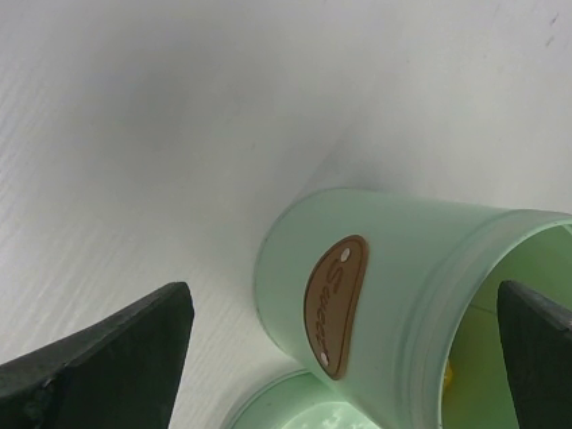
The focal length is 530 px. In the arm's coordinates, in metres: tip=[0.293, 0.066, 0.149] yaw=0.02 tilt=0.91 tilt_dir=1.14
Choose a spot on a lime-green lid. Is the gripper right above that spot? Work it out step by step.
Lime-green lid: at (297, 413)
Going straight down, the gripper lands at: (213, 240)
Gap right in the image: about 0.037 m
Gap up in the image: about -0.093 m
Image right, in the arm's axes = (cos(yaw), sin(yaw)) = (cos(0.02), sin(0.02)) = (1.000, 0.020)
Image up, in the arm's axes = (-sin(yaw), cos(yaw)) = (-0.020, 1.000)
Move = gap right * image right + gap up * image up = 0.037 * (1.000, 0.020) + (-0.093) * (-0.020, 1.000) = (0.039, -0.092) m
Goal = tip + move = (0.293, 0.066) + (0.039, -0.092) = (0.332, -0.026) m
Distance to move = sqrt(0.039^2 + (-0.092)^2) = 0.100 m
Lined up (within 0.02 m)? 0.100 >= 0.02, so no
